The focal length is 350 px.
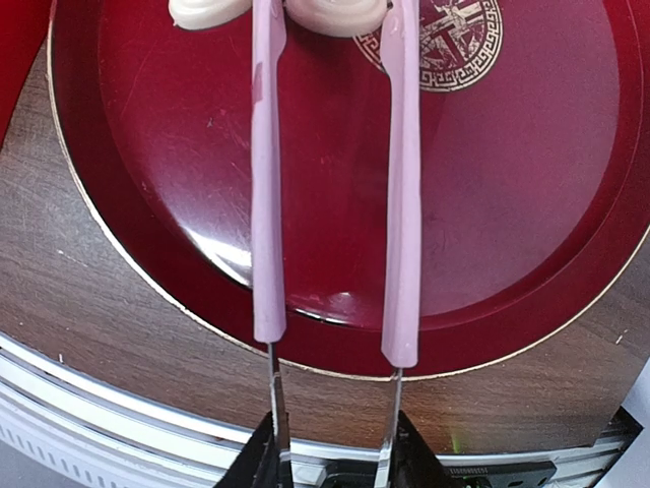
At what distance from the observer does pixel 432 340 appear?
14.8cm

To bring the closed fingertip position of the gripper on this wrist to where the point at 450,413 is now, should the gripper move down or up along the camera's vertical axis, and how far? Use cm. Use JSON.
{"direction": "down", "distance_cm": 4.6}

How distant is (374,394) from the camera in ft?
0.55

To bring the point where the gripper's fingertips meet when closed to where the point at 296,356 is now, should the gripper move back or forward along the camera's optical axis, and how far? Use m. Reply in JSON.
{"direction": "forward", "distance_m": 0.036}

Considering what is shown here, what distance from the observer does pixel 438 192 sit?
0.14 meters

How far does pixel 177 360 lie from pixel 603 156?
0.24 meters

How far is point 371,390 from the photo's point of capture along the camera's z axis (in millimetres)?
166

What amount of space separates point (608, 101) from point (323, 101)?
152 mm

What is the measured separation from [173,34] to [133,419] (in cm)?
20.3

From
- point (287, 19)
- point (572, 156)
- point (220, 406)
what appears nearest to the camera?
point (287, 19)

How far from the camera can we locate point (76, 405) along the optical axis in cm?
15.9

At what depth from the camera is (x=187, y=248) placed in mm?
133

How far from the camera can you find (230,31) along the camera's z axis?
114 millimetres

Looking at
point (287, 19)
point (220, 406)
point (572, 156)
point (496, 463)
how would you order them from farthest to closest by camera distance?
point (496, 463) → point (220, 406) → point (572, 156) → point (287, 19)

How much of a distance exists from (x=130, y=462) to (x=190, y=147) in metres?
0.21

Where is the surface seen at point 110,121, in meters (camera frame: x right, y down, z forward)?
(-0.091, -0.050, 0.117)

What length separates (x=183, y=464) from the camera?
6.82 inches

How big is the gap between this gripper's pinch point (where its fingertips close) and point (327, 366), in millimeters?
38

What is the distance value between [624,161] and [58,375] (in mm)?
351

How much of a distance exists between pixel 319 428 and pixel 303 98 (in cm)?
16.5

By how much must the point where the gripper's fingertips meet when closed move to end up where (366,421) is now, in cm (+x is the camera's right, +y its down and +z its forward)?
(1.8, 4.5, 8.0)

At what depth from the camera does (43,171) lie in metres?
0.12

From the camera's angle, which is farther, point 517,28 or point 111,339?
point 111,339

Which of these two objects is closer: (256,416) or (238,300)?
(238,300)

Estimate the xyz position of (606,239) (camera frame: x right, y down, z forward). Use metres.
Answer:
(0.145, -0.001, 0.141)

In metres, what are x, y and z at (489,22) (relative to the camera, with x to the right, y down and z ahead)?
(0.069, -0.095, 0.118)

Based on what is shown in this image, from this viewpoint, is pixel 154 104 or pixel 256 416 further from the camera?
pixel 256 416
